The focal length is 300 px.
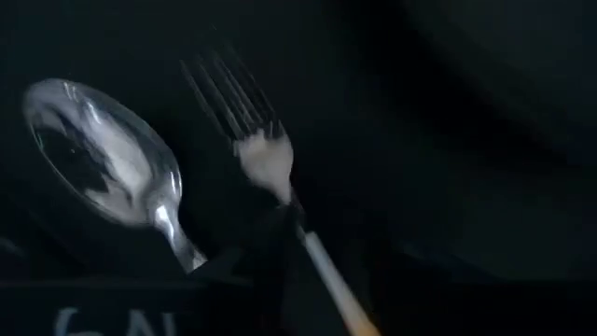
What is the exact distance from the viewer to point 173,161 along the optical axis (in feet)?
0.374

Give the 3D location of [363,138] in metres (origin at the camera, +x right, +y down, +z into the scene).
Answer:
(0.024, -0.012, 0.114)

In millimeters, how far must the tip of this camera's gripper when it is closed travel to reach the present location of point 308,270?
23

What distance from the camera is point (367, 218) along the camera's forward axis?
95 millimetres

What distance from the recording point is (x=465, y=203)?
11.6cm

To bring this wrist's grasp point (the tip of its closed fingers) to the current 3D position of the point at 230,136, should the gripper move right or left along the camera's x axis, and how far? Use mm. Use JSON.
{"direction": "left", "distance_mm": 37}

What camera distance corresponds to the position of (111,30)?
0.113m

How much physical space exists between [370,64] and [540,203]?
8.4 cm

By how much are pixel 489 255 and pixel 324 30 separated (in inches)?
4.23

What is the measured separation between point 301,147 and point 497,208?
79 millimetres

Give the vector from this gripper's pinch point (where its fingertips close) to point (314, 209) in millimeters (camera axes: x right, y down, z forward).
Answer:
(-5, -4, 8)

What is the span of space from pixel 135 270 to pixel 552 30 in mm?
185

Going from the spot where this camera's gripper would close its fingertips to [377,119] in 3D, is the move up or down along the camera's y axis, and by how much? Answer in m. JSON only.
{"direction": "up", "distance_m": 0.039}

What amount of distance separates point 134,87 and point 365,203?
99mm

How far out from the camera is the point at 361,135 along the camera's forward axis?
0.375 feet

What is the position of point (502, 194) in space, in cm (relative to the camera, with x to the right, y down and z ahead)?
(7.7, 0.9, 11.5)

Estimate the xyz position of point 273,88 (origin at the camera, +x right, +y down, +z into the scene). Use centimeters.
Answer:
(-1.0, -3.1, 11.4)

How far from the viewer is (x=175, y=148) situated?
11.6cm

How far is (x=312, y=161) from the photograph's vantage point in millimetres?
116

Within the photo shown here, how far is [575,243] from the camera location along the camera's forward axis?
0.380ft

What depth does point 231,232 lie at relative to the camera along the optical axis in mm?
120

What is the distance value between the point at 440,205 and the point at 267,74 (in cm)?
8.3
